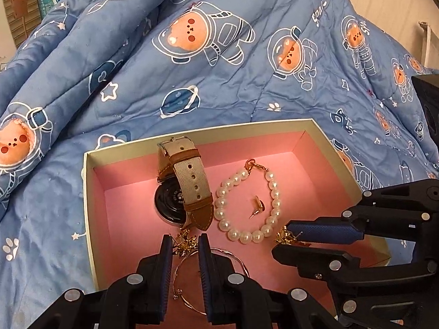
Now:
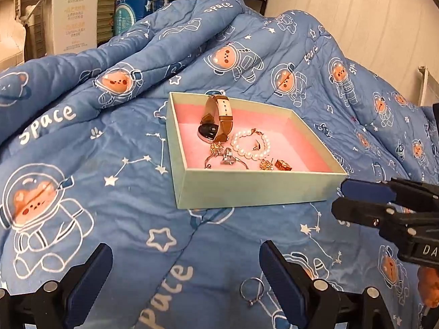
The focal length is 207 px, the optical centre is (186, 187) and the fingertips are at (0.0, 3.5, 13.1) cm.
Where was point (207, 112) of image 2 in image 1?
[165, 164]
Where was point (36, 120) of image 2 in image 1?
out of view
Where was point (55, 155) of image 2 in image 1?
out of view
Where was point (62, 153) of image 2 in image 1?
out of view
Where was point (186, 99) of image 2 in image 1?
[120, 154]
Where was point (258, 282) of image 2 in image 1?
out of view
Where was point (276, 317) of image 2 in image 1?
out of view
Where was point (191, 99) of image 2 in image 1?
[131, 152]
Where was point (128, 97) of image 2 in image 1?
[38, 158]
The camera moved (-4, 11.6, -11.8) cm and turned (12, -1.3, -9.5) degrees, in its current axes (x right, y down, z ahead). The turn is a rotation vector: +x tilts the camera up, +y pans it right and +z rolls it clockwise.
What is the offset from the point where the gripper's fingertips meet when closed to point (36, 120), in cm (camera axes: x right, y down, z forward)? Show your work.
In image 1: out of view, so can't triangulate
Depth ≈ 18.2 cm
Right of the camera ≈ -17.2 cm
Down from the camera ≈ -7.7 cm
From the fingertips = (right, down, depth) - fingertips = (-17.2, -7.7, 18.2) - (0.0, 3.5, 13.1) = (-17.2, -11.2, 5.1) cm
Between the fingers? no
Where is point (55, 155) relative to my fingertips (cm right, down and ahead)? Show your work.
In image 1: out of view, so can't triangulate
Depth ≈ 17.5 cm
Right of the camera ≈ -13.1 cm
Down from the camera ≈ -3.1 cm
From the fingertips = (right, down, depth) - fingertips = (-13.1, -3.1, 17.5) - (0.0, 3.5, 13.1) = (-13.1, -6.6, 4.4) cm
Between the fingers? no
